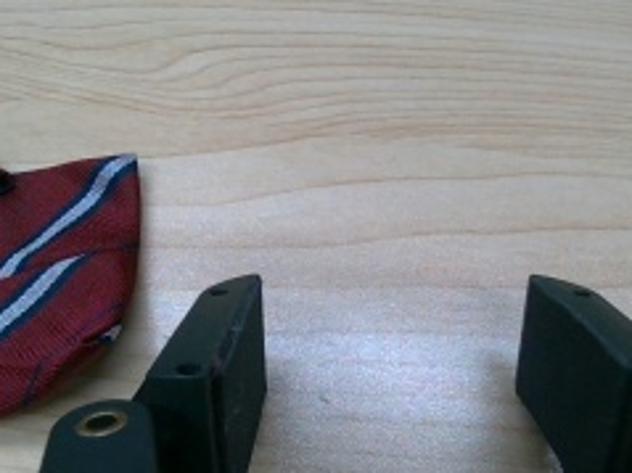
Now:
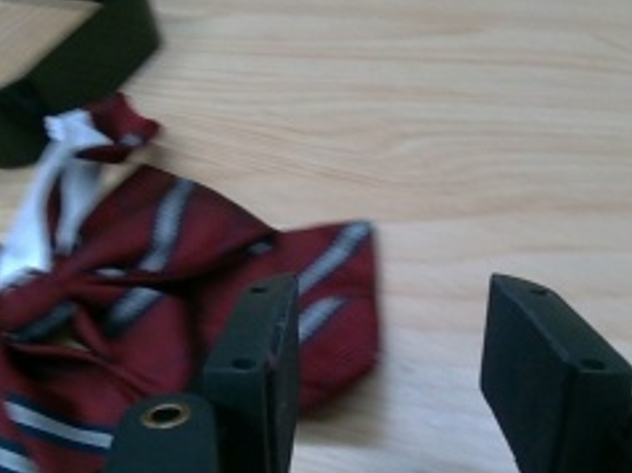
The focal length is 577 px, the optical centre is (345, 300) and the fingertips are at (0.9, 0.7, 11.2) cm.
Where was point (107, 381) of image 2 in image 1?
out of view
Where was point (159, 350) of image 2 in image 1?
out of view
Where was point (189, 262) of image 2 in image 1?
out of view
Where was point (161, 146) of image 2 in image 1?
out of view
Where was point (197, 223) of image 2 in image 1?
out of view
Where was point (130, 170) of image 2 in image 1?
out of view
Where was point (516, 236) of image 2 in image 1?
[315, 167]
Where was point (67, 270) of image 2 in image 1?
out of view
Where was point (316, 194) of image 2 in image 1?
[73, 124]
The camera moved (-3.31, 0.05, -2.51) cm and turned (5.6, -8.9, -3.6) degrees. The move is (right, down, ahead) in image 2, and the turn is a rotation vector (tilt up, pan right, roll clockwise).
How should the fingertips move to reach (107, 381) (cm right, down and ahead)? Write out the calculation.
Match in image 1: out of view, so can't triangulate
Estimated depth: about 13.9 cm
Right of the camera = (x - centre x) * depth / focal length = (107 - 345) * 13.9 / 577 = -5.7 cm
Down from the camera = (y - centre y) * depth / focal length = (381 - 300) * 13.9 / 577 = 2.0 cm
From the fingertips = (right, down, depth) - fingertips = (-5.7, 2.0, 13.9) - (0.9, 0.7, 11.2) = (-6.6, 1.3, 2.7) cm
Would closing now pinch that exact spot? no
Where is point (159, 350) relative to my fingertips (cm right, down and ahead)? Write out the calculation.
Match in image 1: out of view, so can't triangulate
Estimated depth: about 14.1 cm
Right of the camera = (x - centre x) * depth / focal length = (159 - 345) * 14.1 / 577 = -4.5 cm
Down from the camera = (y - centre y) * depth / focal length = (350 - 300) * 14.1 / 577 = 1.2 cm
From the fingertips = (right, down, depth) - fingertips = (-4.5, 1.2, 14.1) - (0.9, 0.7, 11.2) = (-5.4, 0.5, 2.9) cm
Would closing now pinch that exact spot? no
